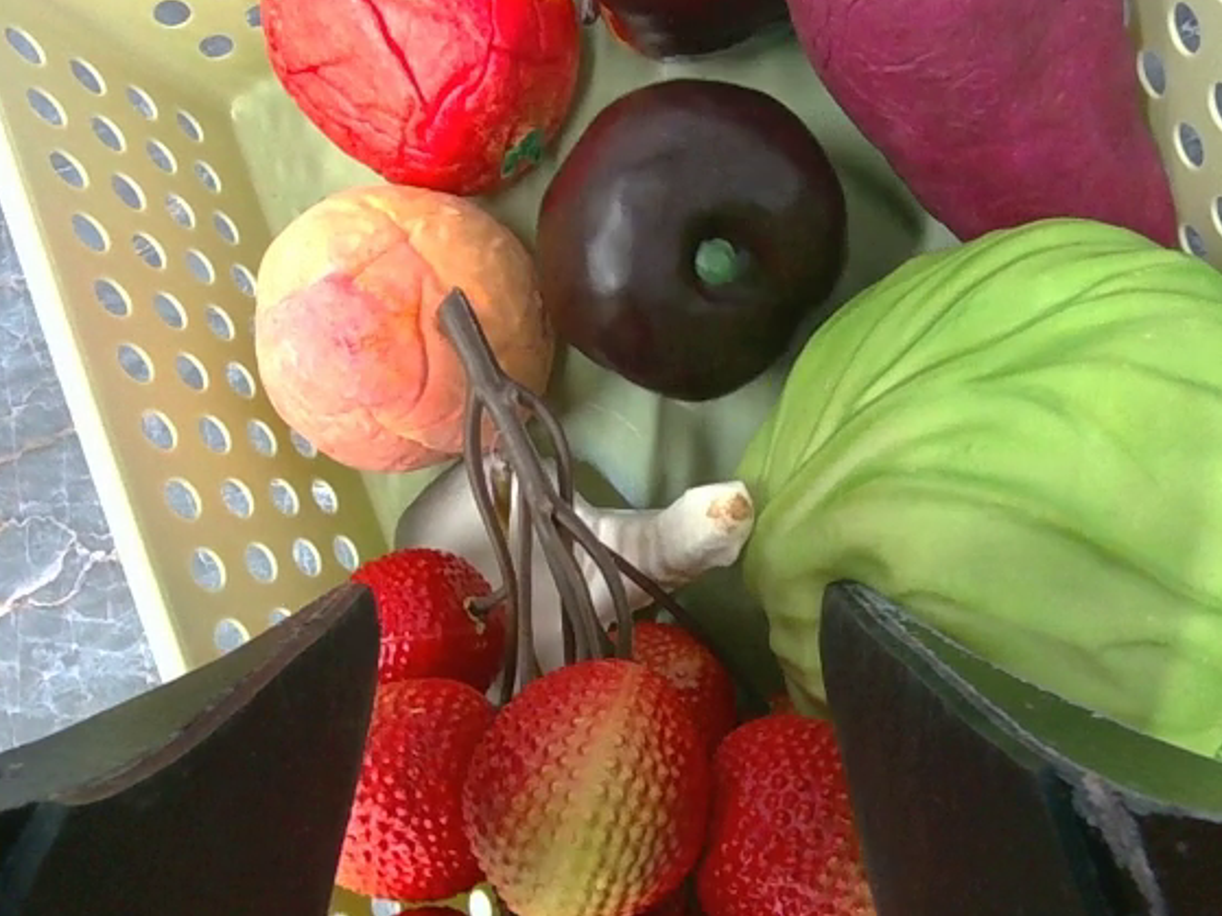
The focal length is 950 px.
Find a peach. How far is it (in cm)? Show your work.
Location: (385, 245)
Edges: (358, 188), (438, 463)
Apparent size = sqrt((438 - 358)**2 + (463 - 188)**2) = 286 px
Actual size ~ 5.8 cm
Distance = focal length * actual size / apparent size = 950 * 5.8 / 286 = 19.3 cm
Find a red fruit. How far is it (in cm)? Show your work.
Location: (785, 895)
Edges: (701, 869), (855, 836)
Apparent size = sqrt((855 - 701)**2 + (869 - 836)**2) = 157 px
Actual size ~ 2.2 cm
Distance = focal length * actual size / apparent size = 950 * 2.2 / 157 = 13.3 cm
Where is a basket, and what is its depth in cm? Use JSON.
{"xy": [160, 158], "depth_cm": 22.7}
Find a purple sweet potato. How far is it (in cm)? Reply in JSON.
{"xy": [971, 60], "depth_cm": 14.9}
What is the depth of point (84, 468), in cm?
27.7
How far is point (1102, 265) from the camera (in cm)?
13.1
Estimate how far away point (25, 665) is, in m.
0.282
